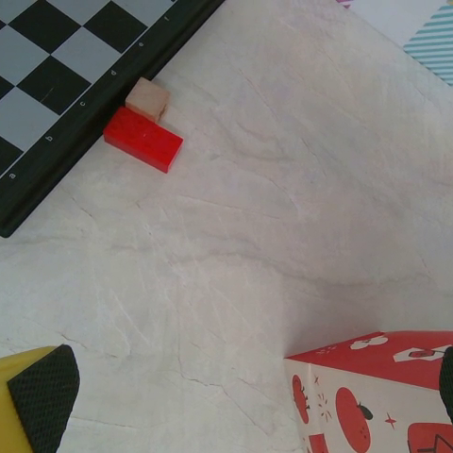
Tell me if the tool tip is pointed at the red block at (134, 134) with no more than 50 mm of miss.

No.

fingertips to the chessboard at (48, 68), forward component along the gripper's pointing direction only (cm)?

25.9 cm.

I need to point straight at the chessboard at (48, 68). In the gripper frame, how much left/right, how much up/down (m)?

0.170 m to the left, 0.058 m up.

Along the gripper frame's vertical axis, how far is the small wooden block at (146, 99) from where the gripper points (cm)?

3.0 cm up.

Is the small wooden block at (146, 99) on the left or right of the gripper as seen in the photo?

Left.

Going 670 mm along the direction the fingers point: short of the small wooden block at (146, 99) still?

No.

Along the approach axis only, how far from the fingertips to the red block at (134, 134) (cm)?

26.6 cm.

